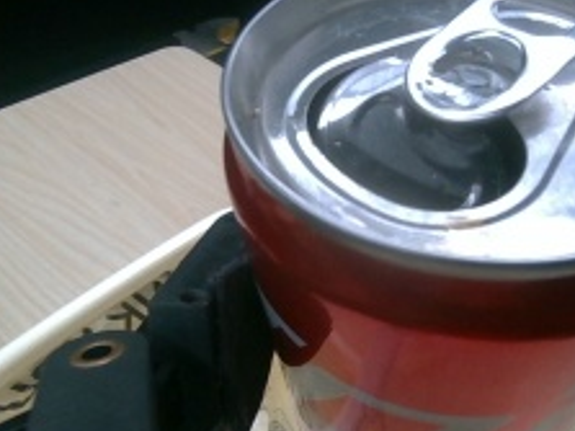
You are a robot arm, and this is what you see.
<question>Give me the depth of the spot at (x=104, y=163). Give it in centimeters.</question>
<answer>53.1 centimeters</answer>
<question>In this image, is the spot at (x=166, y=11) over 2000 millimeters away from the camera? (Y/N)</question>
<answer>N</answer>
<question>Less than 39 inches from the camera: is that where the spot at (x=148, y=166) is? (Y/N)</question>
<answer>Y</answer>
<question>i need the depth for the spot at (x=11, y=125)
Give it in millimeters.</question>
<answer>570 millimeters</answer>
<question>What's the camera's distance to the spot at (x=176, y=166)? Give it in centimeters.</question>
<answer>52.9 centimeters</answer>
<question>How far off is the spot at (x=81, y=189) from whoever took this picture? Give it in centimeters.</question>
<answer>50.9 centimeters</answer>
